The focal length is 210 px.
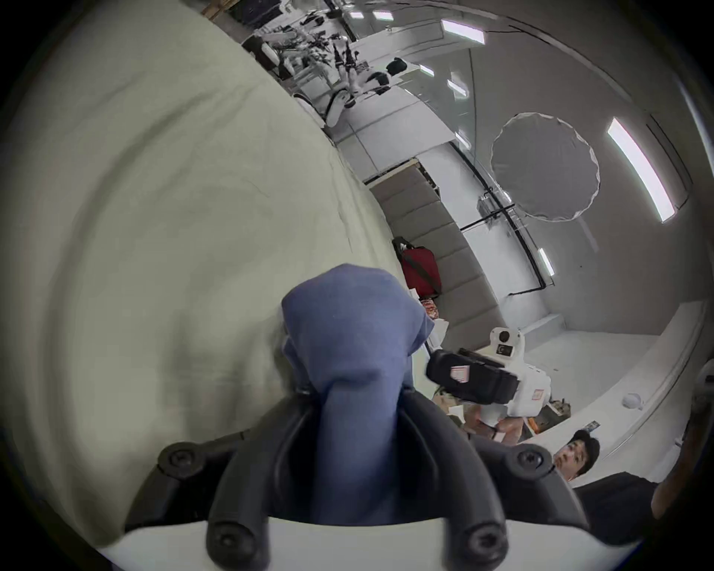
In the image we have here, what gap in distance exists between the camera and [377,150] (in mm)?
2632

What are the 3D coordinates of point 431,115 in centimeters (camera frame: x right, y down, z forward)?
(106.0, -245.8, 227.0)

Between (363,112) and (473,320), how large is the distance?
144.50 inches

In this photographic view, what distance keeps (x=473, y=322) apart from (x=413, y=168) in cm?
96.5

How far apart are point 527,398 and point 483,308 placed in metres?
0.774

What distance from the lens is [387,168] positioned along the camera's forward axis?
2552 millimetres

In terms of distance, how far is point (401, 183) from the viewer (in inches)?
46.48

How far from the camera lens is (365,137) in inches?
107.45

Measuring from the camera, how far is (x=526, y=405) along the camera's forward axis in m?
0.189

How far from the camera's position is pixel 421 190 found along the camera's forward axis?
3.639ft

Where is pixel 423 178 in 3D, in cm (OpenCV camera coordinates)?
(39.3, -64.2, 112.0)

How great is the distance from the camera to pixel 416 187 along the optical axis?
1.127 m

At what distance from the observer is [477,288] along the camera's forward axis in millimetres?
897

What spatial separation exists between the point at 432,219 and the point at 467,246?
24.2 centimetres

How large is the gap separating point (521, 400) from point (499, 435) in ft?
0.213

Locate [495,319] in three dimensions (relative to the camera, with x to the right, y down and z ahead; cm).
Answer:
(64.0, 15.3, 83.7)

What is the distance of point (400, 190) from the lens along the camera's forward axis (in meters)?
1.171

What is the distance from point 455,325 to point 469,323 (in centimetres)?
6.5
